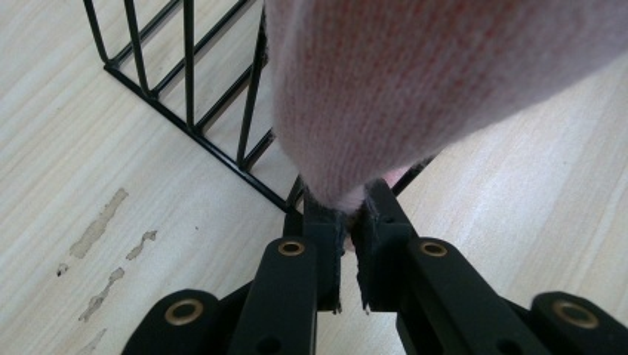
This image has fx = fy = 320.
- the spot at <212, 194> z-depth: 16.3 centimetres
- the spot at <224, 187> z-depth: 16.3 centimetres
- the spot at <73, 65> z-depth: 17.8 centimetres
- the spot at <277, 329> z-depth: 5.0 centimetres
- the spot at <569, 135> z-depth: 16.8 centimetres
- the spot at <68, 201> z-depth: 16.2 centimetres
